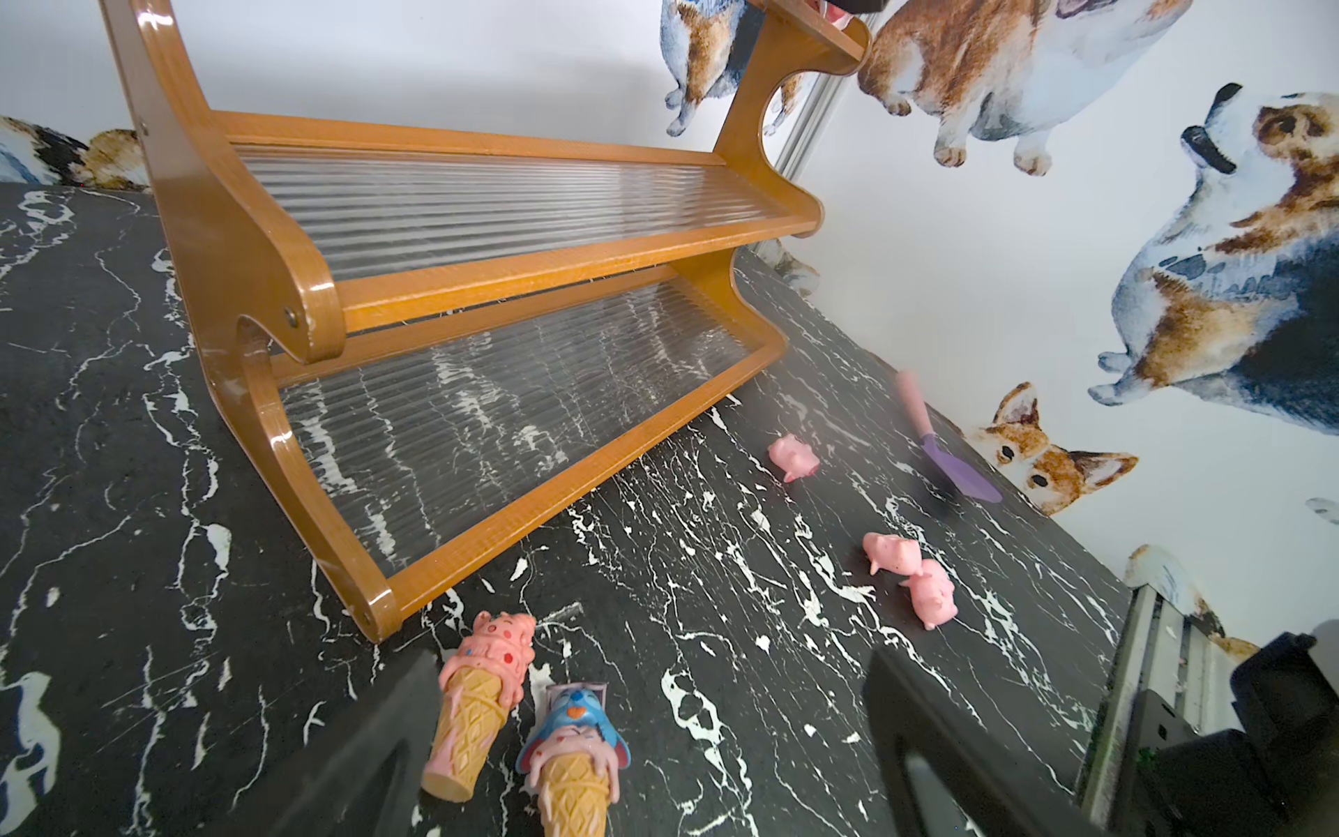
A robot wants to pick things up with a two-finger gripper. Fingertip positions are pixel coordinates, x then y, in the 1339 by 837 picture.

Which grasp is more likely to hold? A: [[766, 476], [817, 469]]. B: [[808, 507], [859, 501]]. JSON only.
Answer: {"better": "A", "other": "misses"}

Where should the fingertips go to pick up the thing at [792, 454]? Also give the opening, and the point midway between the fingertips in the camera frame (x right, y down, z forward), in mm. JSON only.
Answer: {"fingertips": [[771, 437], [802, 495]], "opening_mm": 65, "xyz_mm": [125, 50, 444]}

